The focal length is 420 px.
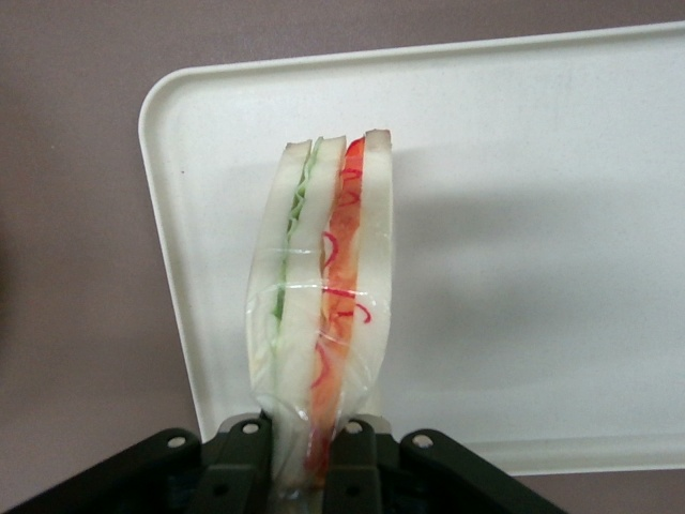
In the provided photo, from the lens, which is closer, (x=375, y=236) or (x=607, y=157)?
(x=375, y=236)

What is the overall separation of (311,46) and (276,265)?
5.34 inches

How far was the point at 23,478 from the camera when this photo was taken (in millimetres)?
306

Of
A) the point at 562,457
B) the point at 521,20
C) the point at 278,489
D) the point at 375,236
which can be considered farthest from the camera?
the point at 562,457

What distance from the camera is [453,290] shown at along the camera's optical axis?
0.252 metres

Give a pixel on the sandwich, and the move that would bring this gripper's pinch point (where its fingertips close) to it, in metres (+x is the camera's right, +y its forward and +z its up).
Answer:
(322, 311), offset (0.005, -0.027, 0.036)

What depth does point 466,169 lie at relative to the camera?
23.2cm

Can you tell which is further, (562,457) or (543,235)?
(562,457)

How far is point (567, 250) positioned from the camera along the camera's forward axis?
244mm

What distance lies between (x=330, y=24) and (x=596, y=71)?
142mm

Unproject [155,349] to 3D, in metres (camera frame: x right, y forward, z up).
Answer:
(-0.125, 0.273, -0.057)

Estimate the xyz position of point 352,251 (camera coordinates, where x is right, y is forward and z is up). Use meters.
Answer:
(0.003, 0.151, 0.004)

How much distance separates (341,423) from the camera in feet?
0.392

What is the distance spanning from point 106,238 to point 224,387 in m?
0.120

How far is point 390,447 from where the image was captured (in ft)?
0.376

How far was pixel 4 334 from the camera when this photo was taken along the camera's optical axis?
27.3 centimetres

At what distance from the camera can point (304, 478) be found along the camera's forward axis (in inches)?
4.57

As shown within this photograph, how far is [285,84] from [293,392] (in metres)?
0.168
